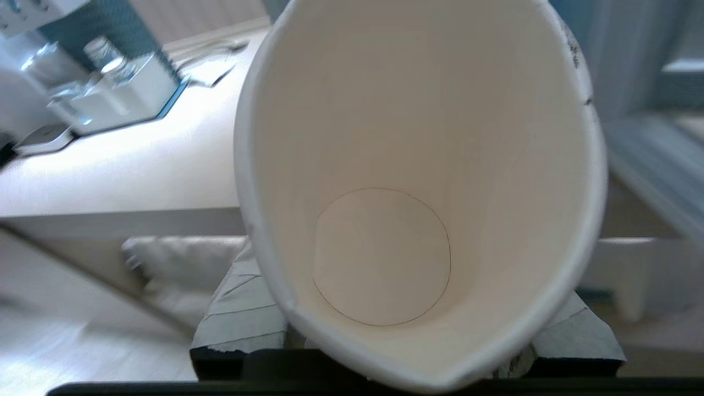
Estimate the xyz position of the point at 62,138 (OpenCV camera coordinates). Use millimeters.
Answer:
(-825, -168, 1001)

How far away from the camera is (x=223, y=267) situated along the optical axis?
1049mm

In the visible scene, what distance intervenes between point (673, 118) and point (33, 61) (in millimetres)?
1322

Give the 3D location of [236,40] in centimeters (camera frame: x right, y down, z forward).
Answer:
(-36.6, -49.0, 110.4)

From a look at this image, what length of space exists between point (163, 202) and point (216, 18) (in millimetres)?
729

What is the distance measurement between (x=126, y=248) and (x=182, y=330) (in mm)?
441

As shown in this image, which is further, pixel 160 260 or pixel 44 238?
pixel 160 260

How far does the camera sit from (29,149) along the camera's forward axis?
1.036 metres

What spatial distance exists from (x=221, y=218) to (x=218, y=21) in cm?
79.1

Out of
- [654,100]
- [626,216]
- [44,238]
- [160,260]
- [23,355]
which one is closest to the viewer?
[654,100]

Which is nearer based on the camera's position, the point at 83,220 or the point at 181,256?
the point at 83,220

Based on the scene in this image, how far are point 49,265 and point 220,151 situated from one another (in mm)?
818

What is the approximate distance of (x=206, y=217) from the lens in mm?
632

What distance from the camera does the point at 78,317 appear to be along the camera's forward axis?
5.410ft

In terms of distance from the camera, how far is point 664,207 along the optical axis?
13.21 inches

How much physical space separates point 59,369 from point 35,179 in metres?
1.320

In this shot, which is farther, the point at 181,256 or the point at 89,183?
the point at 181,256

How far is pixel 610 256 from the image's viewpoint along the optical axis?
64.4 centimetres

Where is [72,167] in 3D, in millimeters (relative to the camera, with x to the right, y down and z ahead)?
(-710, -78, 893)

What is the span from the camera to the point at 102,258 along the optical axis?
1.128 m

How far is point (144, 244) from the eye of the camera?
1134mm

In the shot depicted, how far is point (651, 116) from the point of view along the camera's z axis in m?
0.347

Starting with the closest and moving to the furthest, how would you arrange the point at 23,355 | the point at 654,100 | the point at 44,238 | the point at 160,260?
the point at 654,100 < the point at 44,238 < the point at 160,260 < the point at 23,355
